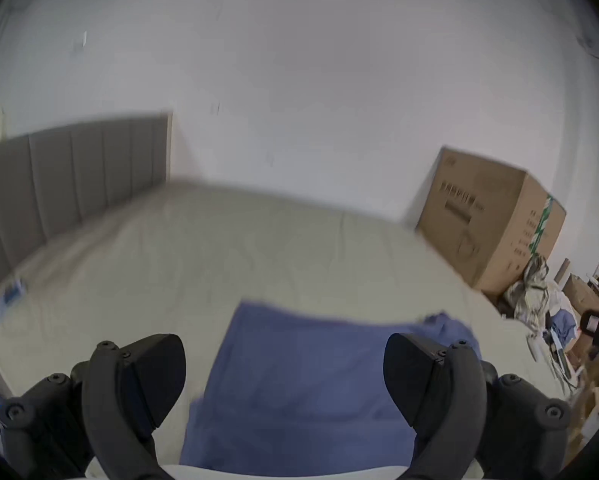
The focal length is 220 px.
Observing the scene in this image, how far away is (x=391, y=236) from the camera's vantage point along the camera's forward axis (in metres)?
0.950

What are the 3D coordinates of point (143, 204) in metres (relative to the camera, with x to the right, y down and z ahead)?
(-0.638, -0.143, 0.723)

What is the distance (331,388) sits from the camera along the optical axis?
305 mm

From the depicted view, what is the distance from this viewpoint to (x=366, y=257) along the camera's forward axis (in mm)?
722

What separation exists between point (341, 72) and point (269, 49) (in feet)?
1.235

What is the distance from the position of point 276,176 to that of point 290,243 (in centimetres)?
54.7

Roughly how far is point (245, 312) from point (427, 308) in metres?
0.493

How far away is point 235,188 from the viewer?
1.119 m

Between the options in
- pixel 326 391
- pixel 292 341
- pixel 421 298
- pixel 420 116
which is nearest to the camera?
pixel 326 391

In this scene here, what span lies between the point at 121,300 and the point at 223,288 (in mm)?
232

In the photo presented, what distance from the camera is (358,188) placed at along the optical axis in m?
1.122

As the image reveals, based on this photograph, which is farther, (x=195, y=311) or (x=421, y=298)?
(x=421, y=298)

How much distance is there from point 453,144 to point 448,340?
1.087m

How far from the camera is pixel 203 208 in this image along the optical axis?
798mm

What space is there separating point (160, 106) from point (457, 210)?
1667 millimetres

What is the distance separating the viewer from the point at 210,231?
2.142 ft

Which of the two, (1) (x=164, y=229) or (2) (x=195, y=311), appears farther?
(1) (x=164, y=229)

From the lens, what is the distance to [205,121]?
96.5 centimetres

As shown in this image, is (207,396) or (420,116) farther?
(420,116)

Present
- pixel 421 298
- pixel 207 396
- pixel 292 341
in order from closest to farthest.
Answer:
1. pixel 207 396
2. pixel 292 341
3. pixel 421 298

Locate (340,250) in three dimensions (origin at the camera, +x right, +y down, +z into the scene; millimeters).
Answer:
(139, 36, 724)

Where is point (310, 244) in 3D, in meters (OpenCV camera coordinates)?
(0.038, 0.016, 0.718)

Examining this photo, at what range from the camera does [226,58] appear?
2.617 ft
